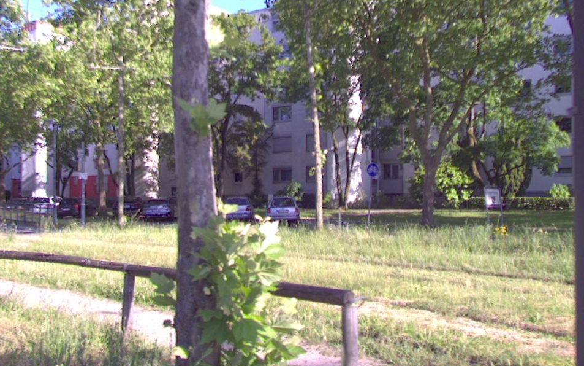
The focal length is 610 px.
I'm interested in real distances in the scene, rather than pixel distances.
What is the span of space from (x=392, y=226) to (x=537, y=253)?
1375cm

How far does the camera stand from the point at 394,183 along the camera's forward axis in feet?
164

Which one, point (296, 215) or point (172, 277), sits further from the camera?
point (296, 215)

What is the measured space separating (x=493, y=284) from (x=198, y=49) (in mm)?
6966

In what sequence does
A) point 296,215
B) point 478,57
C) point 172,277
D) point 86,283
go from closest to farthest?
1. point 86,283
2. point 172,277
3. point 478,57
4. point 296,215

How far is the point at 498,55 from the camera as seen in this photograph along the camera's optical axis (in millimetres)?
23750

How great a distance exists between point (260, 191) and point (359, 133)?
54.2 feet

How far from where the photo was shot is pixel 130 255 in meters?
13.2

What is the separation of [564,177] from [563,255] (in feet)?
106

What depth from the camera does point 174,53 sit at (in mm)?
3264

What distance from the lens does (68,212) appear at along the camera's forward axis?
42.7 m

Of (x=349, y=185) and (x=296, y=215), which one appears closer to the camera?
(x=296, y=215)

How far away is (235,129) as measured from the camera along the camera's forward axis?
59.7 m

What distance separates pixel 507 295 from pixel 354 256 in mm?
5599

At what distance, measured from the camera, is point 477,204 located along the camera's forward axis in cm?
4105

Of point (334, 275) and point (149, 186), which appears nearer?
point (334, 275)

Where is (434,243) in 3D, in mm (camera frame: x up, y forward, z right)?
(-1467, 15243, 3561)

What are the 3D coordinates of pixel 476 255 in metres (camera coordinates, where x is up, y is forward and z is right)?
(-1.38, 12.01, 3.63)

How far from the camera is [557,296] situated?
7483mm

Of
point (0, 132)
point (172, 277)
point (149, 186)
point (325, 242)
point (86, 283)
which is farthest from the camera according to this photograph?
point (149, 186)

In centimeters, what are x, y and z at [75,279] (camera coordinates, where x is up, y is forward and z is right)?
(-146, 955, -339)

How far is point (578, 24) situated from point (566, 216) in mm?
31853

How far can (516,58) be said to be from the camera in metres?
23.9
